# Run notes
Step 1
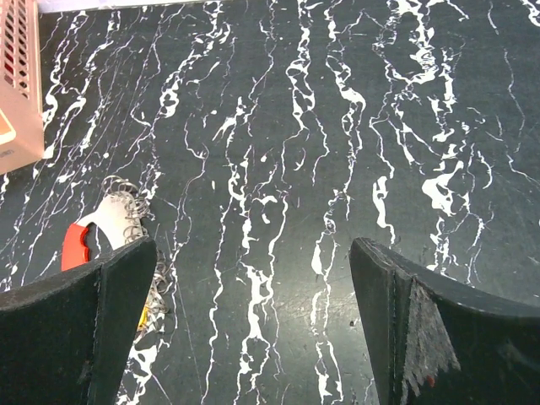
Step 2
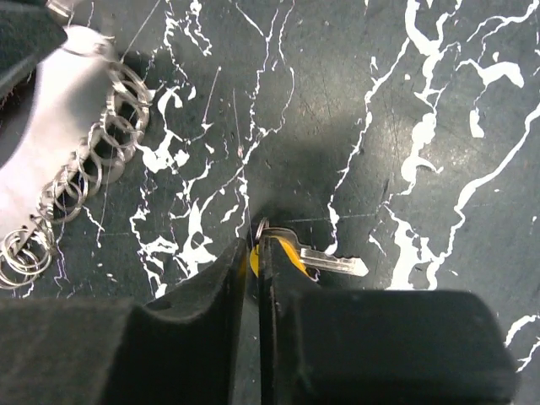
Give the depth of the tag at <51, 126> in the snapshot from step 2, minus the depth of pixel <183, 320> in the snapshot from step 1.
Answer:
-126 mm
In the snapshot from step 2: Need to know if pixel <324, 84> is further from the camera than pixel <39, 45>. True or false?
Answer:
true
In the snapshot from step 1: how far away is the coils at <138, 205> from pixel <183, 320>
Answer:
131 mm
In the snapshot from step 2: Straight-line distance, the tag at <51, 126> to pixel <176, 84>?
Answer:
74 mm
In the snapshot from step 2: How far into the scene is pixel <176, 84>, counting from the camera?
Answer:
155 mm
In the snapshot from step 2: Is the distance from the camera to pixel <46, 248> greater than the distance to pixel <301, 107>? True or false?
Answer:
true
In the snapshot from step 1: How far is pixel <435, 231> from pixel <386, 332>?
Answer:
217 mm
